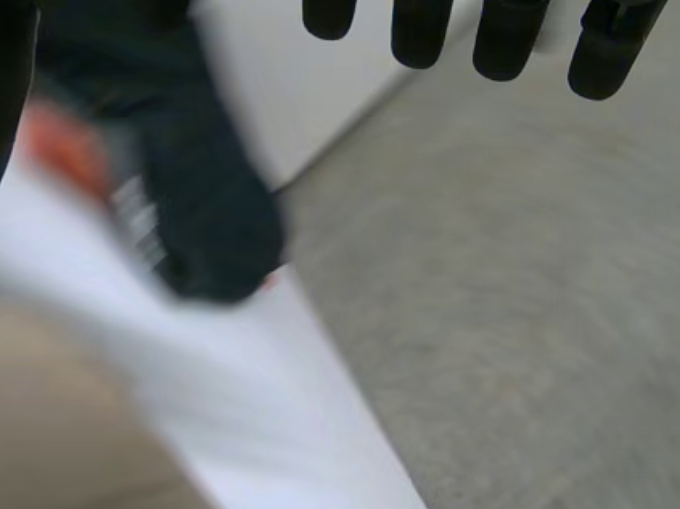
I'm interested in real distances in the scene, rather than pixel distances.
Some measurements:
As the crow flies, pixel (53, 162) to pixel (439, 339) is 46.2cm.
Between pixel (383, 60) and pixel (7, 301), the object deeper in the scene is pixel (383, 60).
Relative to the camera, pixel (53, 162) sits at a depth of 49.1cm.
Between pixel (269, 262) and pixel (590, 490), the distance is 38.7cm.
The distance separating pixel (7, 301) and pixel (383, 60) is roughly 67.4cm.
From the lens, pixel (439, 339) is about 74.9cm away.
